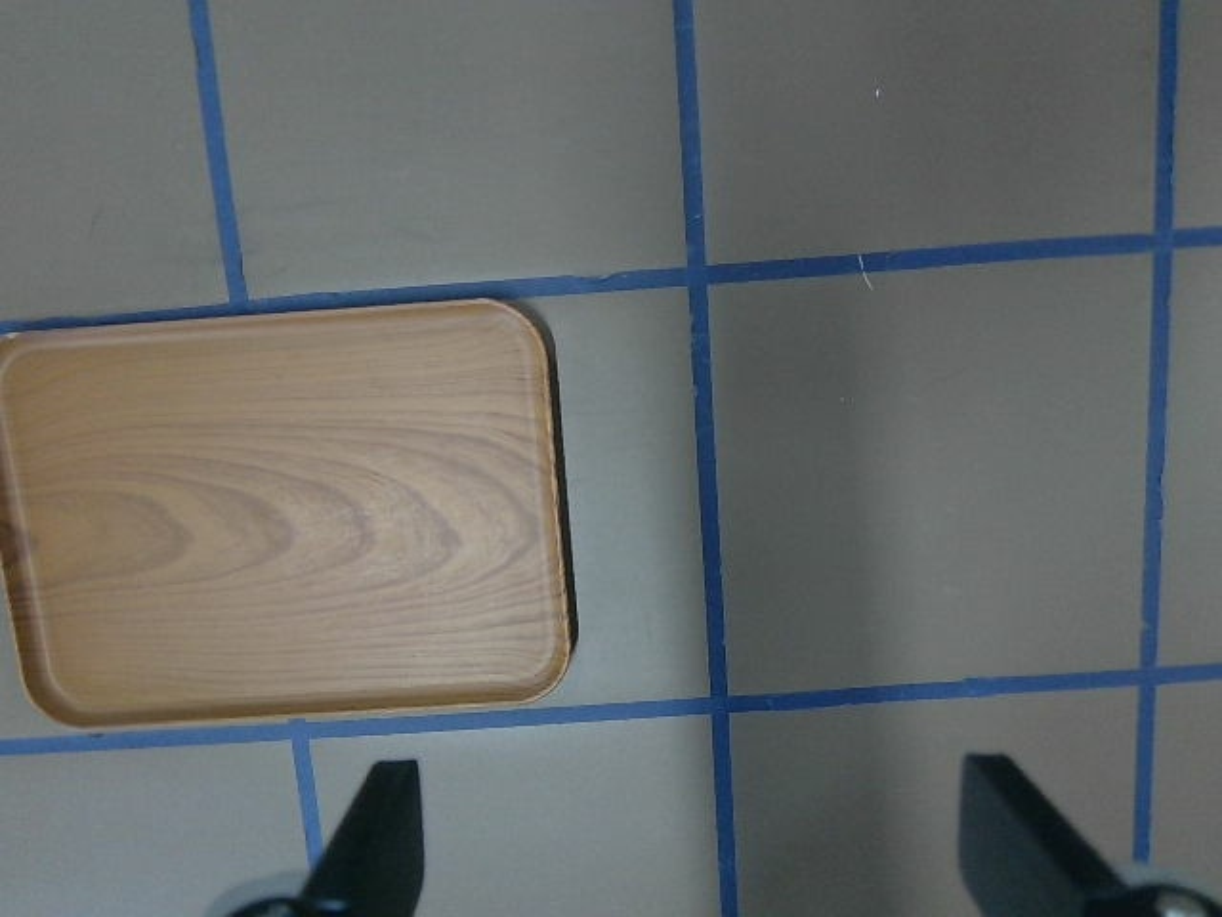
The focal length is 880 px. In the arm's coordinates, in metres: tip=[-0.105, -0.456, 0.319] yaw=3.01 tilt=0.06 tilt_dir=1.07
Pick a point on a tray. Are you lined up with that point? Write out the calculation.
Tray: at (287, 514)
Where the gripper would land: (651, 472)
Gap right in the picture ≈ -0.201 m
Gap up in the picture ≈ -0.023 m
Picture right, in the arm's axes = (cos(yaw), sin(yaw)) = (cos(3.01), sin(3.01)) = (-0.991, 0.131)
Picture up, in the arm's axes = (-sin(yaw), cos(yaw)) = (-0.131, -0.991)
Move = gap right · picture right + gap up · picture up = -0.201 · (-0.991, 0.131) + (-0.023) · (-0.131, -0.991) = (0.202, -0.004) m
New position = tip + move = (-0.105, -0.456) + (0.202, -0.004) = (0.097, -0.460) m
Length of the move = √(0.202² + (-0.004)²) = 0.202 m
Lined up (within 0.02 m)? 0.202 ≥ 0.02, so no
